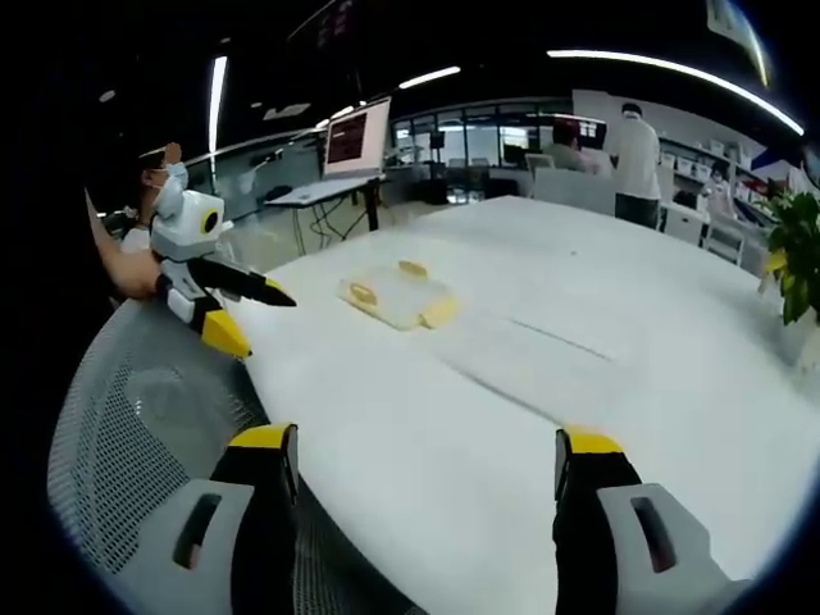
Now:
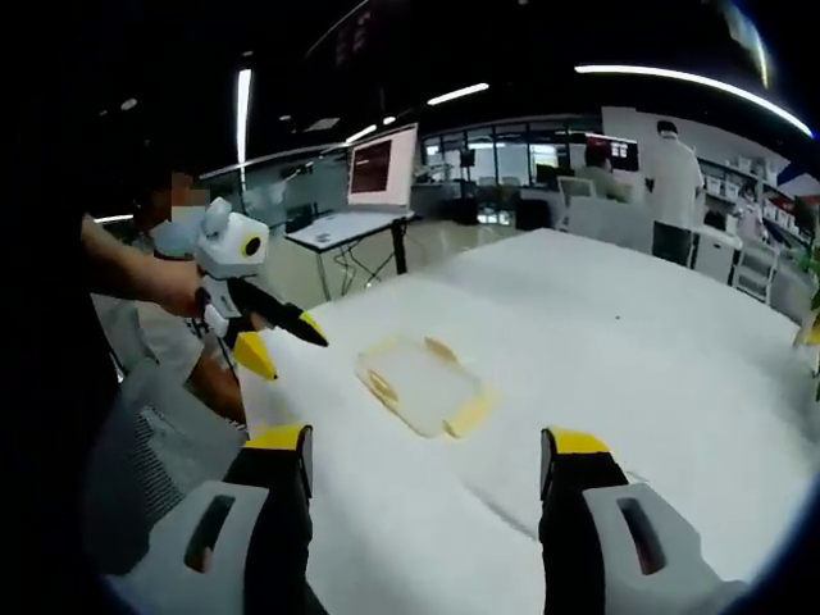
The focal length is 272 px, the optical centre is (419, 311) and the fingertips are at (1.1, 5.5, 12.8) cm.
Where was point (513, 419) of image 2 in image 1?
[481, 315]
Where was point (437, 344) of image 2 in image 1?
[410, 264]
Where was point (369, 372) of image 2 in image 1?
[351, 286]
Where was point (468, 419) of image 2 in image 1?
[440, 315]
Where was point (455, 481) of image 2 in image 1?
[431, 357]
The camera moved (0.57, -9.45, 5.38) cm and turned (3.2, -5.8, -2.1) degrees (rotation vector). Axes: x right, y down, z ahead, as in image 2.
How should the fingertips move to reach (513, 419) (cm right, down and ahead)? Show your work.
In image 1: (481, 315)
Lens distortion: too large to triangulate
Depth by eye ≈ 27.6 cm
Right of the camera ≈ 10.5 cm
Down from the camera ≈ 12.1 cm
From the fingertips = (right, down, depth) - fingertips = (10.5, 12.1, 27.6) - (1.1, 5.5, 12.8) = (9.4, 6.6, 14.8) cm
If I closed now, would that point be between the fingertips? no
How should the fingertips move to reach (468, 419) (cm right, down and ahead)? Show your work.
In image 1: (440, 315)
Lens distortion: too large to triangulate
Depth by eye ≈ 28.3 cm
Right of the camera ≈ 5.4 cm
Down from the camera ≈ 12.0 cm
From the fingertips = (right, down, depth) - fingertips = (5.4, 12.0, 28.3) - (1.1, 5.5, 12.8) = (4.3, 6.5, 15.5) cm
If I closed now, would that point be between the fingertips? no
